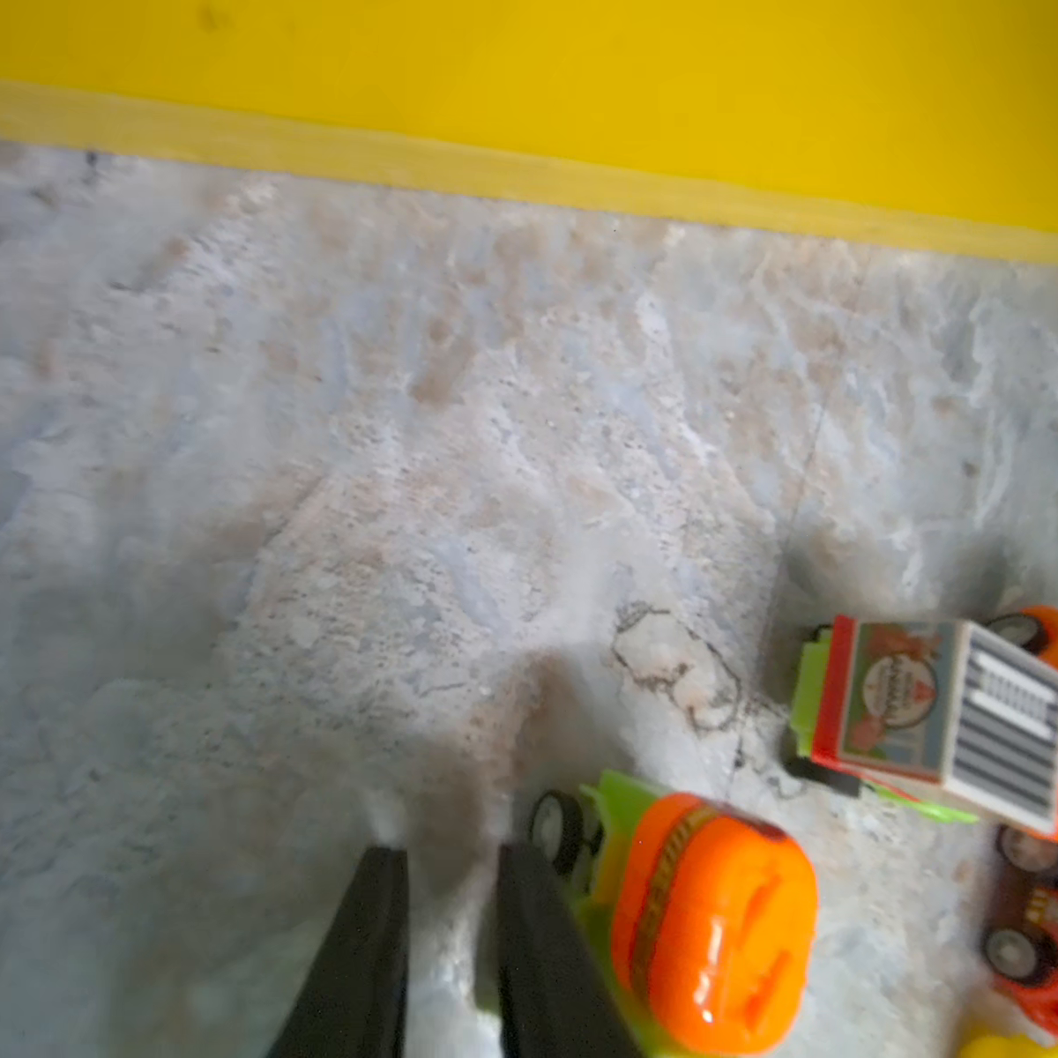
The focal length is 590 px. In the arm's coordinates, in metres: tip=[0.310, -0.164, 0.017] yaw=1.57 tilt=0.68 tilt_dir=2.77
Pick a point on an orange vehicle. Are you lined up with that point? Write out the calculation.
Orange vehicle: pixel (689, 879)
Where the gripper would land if lowered straight down: (436, 853)
Offset right in the image ≈ 0.026 m
Offset up in the image ≈ 0.004 m
Image right, in the arm's axes = (cos(yaw), sin(yaw)) = (cos(1.57), sin(1.57)) = (0.001, 1.000)
Image up, in the arm's axes = (-sin(yaw), cos(yaw)) = (-1.000, 0.001)
Move = offset right × image right + offset up × image up = 0.026 × (0.001, 1.000) + 0.004 × (-1.000, 0.001) = (-0.004, 0.026) m
Goal = tip + move = (0.310, -0.164) + (-0.004, 0.026) = (0.306, -0.138) m
Length of the move = √((-0.004)² + 0.026²) = 0.026 m
Lined up (within 0.02 m)? 0.026 ≥ 0.02, so no
